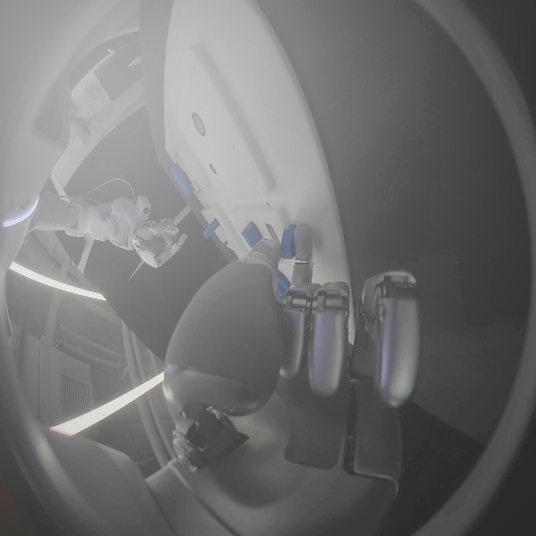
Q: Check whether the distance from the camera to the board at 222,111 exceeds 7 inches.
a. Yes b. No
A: b
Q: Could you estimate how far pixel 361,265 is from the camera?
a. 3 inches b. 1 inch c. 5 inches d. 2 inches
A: c
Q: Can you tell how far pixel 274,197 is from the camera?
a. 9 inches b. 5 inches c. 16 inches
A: b
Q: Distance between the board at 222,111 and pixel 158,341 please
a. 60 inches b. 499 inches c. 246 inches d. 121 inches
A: a
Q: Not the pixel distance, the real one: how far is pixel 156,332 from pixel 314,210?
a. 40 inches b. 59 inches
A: b
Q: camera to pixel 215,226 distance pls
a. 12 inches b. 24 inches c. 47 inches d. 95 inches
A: a
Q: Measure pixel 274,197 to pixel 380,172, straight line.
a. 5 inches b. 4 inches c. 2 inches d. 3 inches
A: b
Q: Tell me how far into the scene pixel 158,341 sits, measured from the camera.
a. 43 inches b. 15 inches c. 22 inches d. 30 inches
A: a
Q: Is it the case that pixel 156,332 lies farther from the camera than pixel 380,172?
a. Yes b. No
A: a
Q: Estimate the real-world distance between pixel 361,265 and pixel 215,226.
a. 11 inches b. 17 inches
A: a
